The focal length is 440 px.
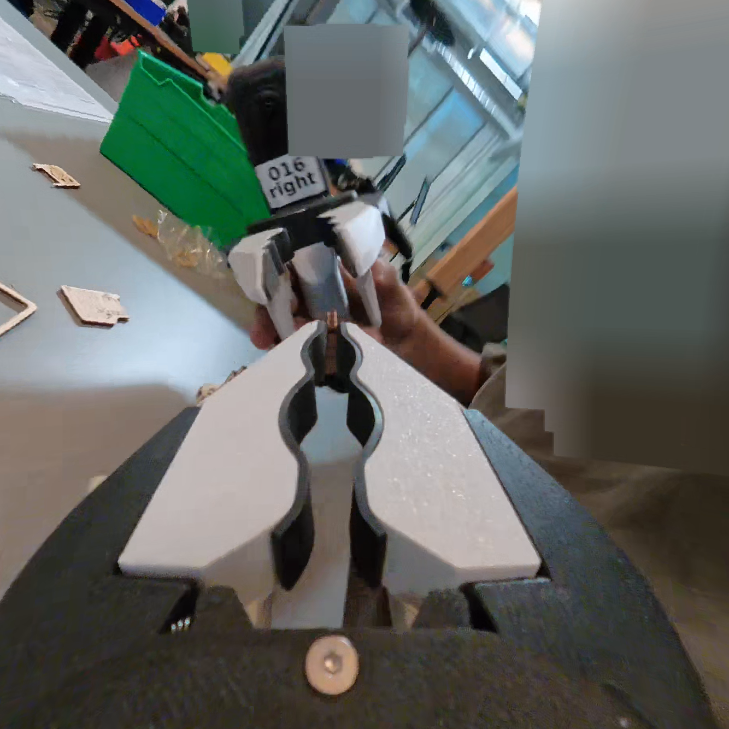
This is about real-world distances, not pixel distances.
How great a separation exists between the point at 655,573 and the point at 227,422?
0.193 meters

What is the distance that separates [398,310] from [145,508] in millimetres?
240

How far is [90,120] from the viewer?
0.479 m

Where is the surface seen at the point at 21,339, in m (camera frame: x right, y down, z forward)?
(-0.161, -0.011, 0.195)

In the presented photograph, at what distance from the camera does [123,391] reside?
0.724ft

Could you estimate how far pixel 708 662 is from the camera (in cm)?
15.5

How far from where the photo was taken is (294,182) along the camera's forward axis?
0.941ft

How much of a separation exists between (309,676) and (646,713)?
0.126 feet

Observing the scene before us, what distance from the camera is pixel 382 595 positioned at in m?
0.263

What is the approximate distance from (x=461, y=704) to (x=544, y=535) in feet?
0.100

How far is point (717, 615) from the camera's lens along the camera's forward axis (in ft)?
0.546

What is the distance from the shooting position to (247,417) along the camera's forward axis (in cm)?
9.0

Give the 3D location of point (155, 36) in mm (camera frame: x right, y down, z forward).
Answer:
(-1209, -1874, 2454)

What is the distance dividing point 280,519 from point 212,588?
0.55 inches

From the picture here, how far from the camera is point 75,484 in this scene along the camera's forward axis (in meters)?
0.165

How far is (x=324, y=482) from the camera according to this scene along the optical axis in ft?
1.004

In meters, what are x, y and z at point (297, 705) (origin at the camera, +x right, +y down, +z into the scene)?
(-0.007, 0.036, 0.046)
